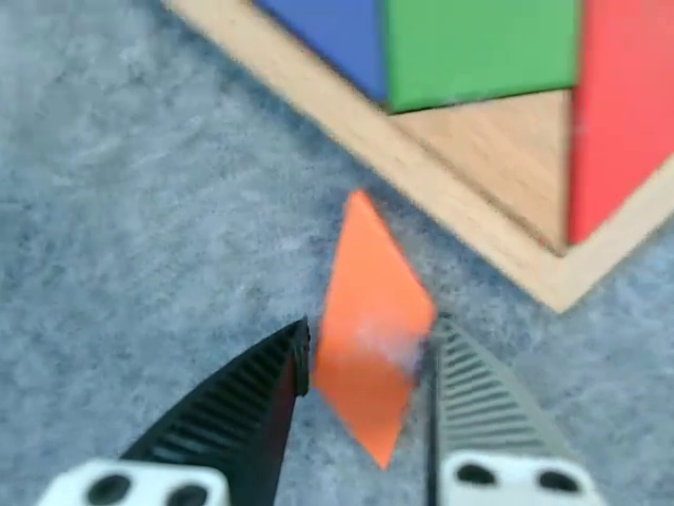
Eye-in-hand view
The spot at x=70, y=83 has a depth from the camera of 11 centimetres.
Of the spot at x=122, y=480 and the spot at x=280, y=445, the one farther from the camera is the spot at x=280, y=445.
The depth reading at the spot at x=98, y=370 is 13 centimetres.
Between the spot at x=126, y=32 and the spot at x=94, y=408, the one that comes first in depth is the spot at x=126, y=32.
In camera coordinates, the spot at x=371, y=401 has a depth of 12 centimetres.
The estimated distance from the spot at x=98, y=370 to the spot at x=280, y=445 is 6 centimetres.
